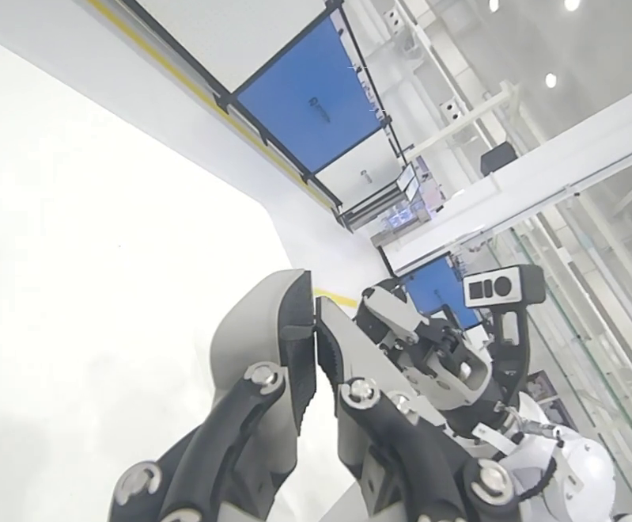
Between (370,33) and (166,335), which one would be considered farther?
(370,33)

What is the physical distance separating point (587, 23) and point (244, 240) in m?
4.06

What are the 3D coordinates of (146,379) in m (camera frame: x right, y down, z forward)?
(-0.157, 0.110, 0.315)

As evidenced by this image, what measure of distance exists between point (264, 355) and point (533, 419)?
28.7 cm

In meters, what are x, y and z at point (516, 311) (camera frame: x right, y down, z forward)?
(0.171, 0.044, 0.303)

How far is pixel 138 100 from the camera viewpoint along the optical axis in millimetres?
1302

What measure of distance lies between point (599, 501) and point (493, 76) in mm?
4494

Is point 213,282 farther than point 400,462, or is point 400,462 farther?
point 213,282

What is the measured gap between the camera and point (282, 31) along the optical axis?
66.97 inches

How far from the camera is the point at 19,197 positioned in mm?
287

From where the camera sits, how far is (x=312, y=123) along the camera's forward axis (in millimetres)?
2152

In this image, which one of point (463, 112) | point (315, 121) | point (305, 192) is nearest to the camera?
point (315, 121)

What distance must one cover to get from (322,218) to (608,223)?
254.5cm

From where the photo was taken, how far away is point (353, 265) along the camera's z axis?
2.64 metres

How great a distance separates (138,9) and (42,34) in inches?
21.87

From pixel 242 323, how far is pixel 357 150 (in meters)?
2.49

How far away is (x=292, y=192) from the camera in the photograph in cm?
222.1

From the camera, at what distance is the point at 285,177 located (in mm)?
2244

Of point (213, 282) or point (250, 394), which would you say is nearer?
point (250, 394)

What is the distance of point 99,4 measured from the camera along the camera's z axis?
54.06 inches

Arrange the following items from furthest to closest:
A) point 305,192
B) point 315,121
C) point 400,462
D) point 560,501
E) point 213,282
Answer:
point 305,192, point 315,121, point 213,282, point 560,501, point 400,462

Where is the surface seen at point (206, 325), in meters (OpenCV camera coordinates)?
(-0.134, 0.079, 0.418)

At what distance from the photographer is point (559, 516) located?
27.2 cm
